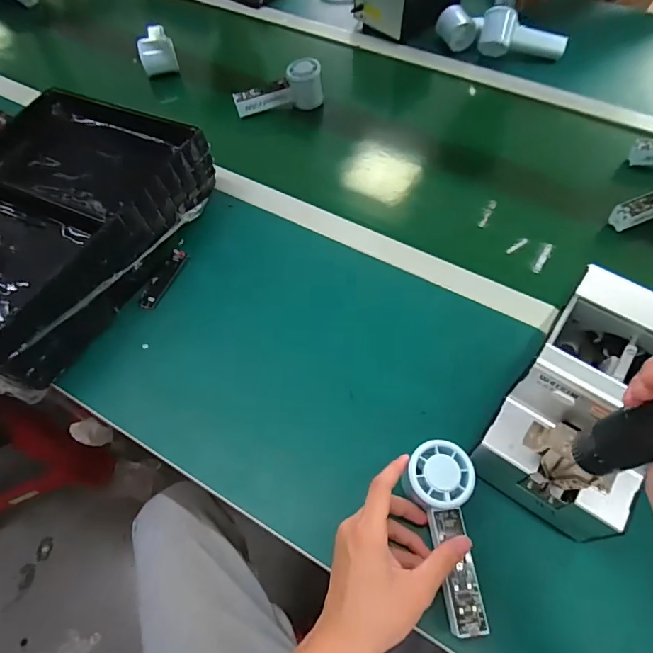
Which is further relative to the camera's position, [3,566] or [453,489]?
[3,566]

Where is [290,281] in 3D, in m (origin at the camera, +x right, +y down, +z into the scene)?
(-0.048, -0.060, 0.609)

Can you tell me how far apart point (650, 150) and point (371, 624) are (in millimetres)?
728

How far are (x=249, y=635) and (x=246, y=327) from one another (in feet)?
1.26

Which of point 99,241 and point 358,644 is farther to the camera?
point 99,241

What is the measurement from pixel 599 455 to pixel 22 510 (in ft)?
4.08

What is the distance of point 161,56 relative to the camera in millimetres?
794

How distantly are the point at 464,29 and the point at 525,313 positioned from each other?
61.1cm

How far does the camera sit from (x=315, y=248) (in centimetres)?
63.2

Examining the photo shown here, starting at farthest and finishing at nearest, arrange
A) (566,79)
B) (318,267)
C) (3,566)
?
(3,566) → (566,79) → (318,267)

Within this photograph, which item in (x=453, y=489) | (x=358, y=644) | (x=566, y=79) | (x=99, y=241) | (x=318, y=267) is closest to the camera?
(x=358, y=644)

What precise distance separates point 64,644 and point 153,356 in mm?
875

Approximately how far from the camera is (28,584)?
104.6cm

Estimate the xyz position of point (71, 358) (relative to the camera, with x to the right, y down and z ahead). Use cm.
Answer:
(-29.6, 3.7, 52.6)

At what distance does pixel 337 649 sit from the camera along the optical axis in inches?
13.35

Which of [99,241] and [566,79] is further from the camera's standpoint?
[566,79]

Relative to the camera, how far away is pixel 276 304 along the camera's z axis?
0.59 meters

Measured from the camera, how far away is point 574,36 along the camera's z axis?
2.833 ft

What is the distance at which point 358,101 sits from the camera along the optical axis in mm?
990

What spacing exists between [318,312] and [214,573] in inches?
14.15

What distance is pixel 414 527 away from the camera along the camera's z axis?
0.42 metres

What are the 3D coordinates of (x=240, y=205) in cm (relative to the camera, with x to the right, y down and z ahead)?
(-12.6, -17.7, 66.1)

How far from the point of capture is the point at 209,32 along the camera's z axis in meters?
1.51
